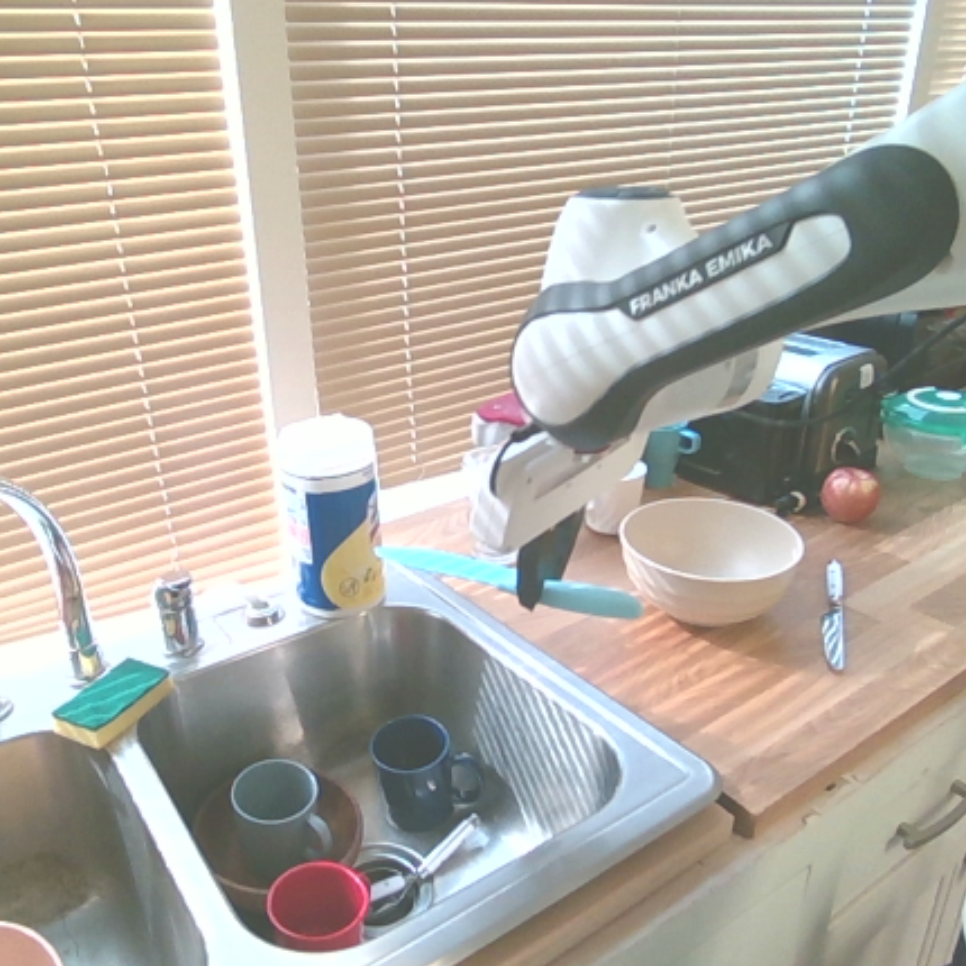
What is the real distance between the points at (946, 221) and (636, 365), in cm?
15.2
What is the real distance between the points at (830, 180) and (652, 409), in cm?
15.3
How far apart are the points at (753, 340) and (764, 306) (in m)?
0.017
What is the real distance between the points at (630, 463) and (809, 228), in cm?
38.0
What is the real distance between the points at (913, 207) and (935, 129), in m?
0.036
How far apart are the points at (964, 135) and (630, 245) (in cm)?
22.8
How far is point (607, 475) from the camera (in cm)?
73.5
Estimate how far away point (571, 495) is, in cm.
70.2
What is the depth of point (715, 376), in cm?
52.4
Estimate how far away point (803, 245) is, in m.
0.395
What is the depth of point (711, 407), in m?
0.545
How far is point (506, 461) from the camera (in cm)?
63.4
